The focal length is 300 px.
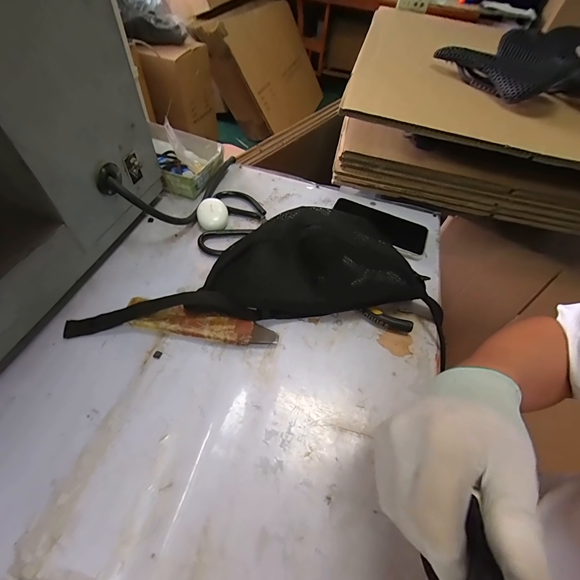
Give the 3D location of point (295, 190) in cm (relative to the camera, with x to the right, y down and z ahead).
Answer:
(1.0, -18.2, 55.1)

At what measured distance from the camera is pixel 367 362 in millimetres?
368

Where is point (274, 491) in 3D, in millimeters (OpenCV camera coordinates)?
(-15, 191, 285)

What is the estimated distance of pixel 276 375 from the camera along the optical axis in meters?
0.349

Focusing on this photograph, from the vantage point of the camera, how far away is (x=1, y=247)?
330 millimetres

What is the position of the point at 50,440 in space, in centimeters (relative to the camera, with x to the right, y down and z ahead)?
(-23.4, 14.7, 29.4)

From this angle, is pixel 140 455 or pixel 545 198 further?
pixel 545 198

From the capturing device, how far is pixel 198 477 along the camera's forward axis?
284 mm

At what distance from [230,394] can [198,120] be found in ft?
6.076

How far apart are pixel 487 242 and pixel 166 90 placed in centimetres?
170.6

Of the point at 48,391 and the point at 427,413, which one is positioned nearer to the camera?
the point at 427,413

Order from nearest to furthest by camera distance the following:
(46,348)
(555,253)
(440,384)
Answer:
(440,384) < (46,348) < (555,253)

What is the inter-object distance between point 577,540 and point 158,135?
80.4 cm

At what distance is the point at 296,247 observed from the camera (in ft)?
1.230

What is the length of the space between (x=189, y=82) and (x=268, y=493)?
201.0 cm

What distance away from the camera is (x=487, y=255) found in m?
0.841

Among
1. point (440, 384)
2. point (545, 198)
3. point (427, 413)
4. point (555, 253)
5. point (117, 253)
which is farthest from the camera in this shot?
point (555, 253)

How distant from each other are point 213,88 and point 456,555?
2364mm

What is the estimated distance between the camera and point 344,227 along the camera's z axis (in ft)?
1.300

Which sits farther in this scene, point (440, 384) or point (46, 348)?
point (46, 348)

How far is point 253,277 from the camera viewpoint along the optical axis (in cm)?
38.4

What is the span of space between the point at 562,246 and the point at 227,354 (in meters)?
0.860

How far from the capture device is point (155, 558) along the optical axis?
0.817 ft
